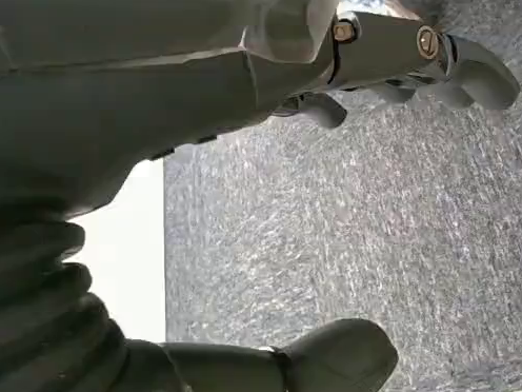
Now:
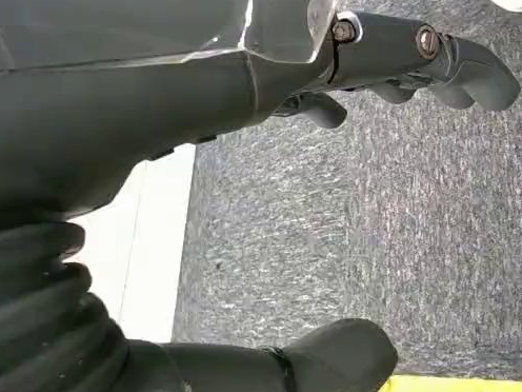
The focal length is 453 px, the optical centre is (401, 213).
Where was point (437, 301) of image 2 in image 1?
[409, 344]
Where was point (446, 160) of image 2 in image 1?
[390, 213]
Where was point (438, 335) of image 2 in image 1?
[417, 375]
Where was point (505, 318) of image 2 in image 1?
[472, 342]
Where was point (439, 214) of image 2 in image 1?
[394, 262]
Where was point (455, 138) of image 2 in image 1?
[393, 192]
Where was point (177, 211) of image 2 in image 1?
[156, 324]
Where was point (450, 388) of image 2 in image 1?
out of view
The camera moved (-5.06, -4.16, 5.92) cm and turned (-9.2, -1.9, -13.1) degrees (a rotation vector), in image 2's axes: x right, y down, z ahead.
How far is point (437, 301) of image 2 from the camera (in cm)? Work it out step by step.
Same point in image 1: (409, 344)
Lens distortion: small
Without the rotation = (409, 344) rotated by (9.2, 1.9, 13.1) degrees = (403, 269)
Disparity in x = 403 − 437 = -34 px
Pixels from centre = 403 − 401 = 2 px
Depth = (focal length × move right − pixels from centre × move ahead) / disparity = (453 × (-5.06) − 2 × 5.92) / (-34) = (-2292.18 − 11.84) / (-34) = -2304.02 / (-34) = 67.8 cm
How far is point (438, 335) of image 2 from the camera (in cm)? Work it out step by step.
Same point in image 1: (417, 375)
Lens distortion: small
Without the rotation = (417, 375) rotated by (9.2, 1.9, 13.1) degrees = (403, 299)
Disparity in y = 299 − 335 = -36 px
Pixels from centre = 299 − 213 = 86 px
Depth = (focal length × move down − pixels from centre × move ahead) / disparity = (453 × (-4.16) − 86 × 5.92) / (-36) = (-1884.48 − 509.12) / (-36) = -2393.6 / (-36) = 66.5 cm
